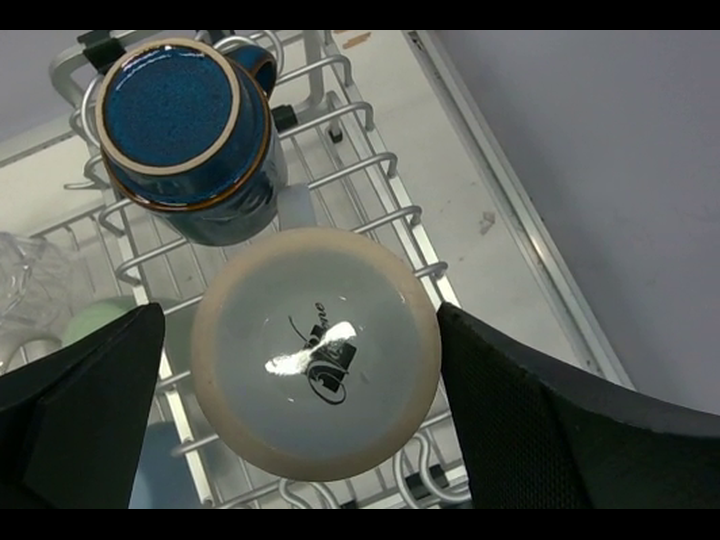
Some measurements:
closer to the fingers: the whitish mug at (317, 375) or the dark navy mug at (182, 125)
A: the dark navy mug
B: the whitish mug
B
